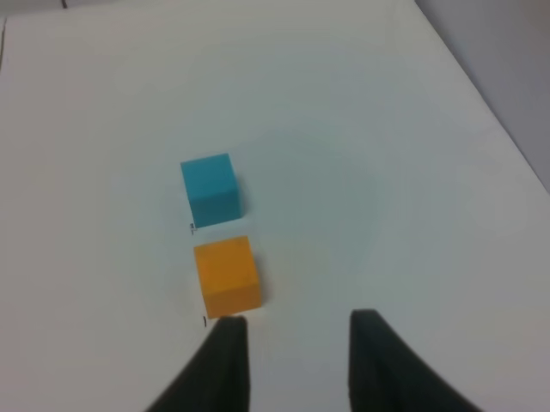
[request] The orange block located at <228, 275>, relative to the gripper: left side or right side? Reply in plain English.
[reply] The lateral correction needed for the orange block located at <228, 275> is to the left.
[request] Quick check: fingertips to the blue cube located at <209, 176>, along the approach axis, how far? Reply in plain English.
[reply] Projected onto the approach axis, the distance from the fingertips to the blue cube located at <209, 176> comes to 12.0 inches.
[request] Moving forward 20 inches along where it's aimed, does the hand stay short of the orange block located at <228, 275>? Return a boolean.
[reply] false
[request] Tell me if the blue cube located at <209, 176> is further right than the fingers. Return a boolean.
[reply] false
